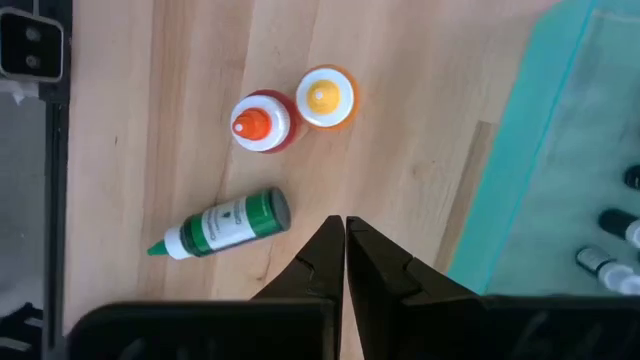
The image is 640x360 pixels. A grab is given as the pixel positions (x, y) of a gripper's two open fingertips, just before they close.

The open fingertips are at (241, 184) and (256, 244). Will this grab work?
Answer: Yes

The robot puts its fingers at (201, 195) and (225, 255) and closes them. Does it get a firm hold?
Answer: Yes

